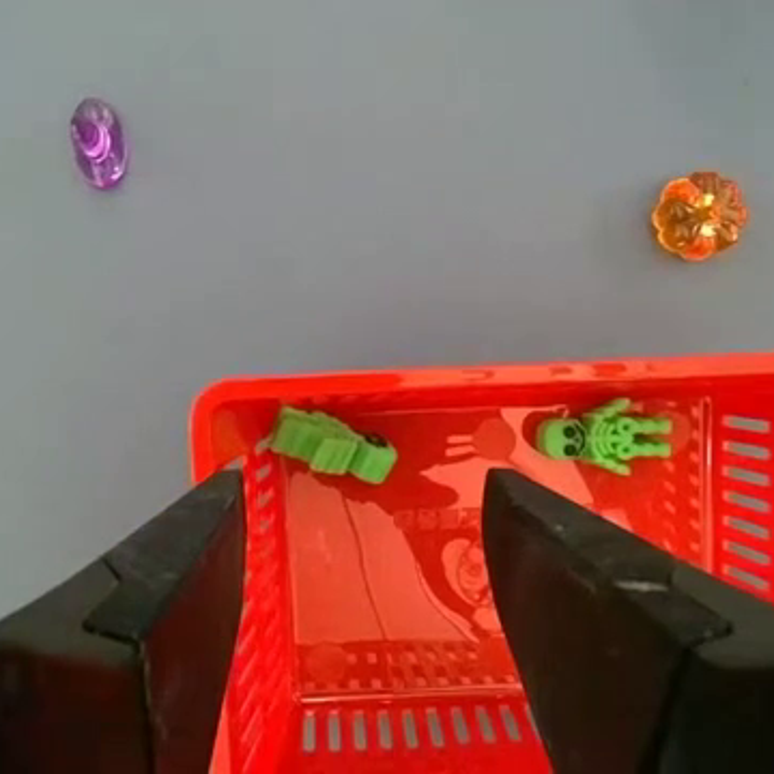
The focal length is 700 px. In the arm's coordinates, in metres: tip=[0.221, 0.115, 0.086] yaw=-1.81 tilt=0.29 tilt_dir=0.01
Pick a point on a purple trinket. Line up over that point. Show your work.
Purple trinket: pixel (95, 127)
Spot straight below the gripper: (367, 433)
Error right in the image ~ -0.076 m
Error up in the image ~ 0.083 m
Image right, in the arm's axes = (cos(yaw), sin(yaw)) = (cos(-1.81), sin(-1.81)) = (-0.237, -0.972)
Image up, in the arm's axes = (-sin(yaw), cos(yaw)) = (0.972, -0.237)
Move = error right * image right + error up * image up = -0.076 * (-0.237, -0.972) + 0.083 * (0.972, -0.237) = (0.099, 0.054) m
Target = tip + move = (0.221, 0.115) + (0.099, 0.054) = (0.320, 0.169) m
Distance to move = sqrt(0.099**2 + 0.054**2) = 0.113 m
Lined up to begin with (within 0.02 m)? 0.113 >= 0.02, so no
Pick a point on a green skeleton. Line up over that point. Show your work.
Green skeleton: pixel (600, 439)
Spot straight below the gripper: (367, 433)
Error right in the image ~ 0.063 m
Error up in the image ~ -0.001 m
Image right, in the arm's axes = (cos(yaw), sin(yaw)) = (cos(-1.81), sin(-1.81)) = (-0.237, -0.972)
Image up, in the arm's axes = (-sin(yaw), cos(yaw)) = (0.972, -0.237)
Move = error right * image right + error up * image up = 0.063 * (-0.237, -0.972) + (-0.001) * (0.972, -0.237) = (-0.016, -0.061) m
Target = tip + move = (0.221, 0.115) + (-0.016, -0.061) = (0.205, 0.054) m
Distance to move = sqrt((-0.016)**2 + (-0.061)**2) = 0.063 m
Lined up to begin with (within 0.02 m)? 0.063 >= 0.02, so no
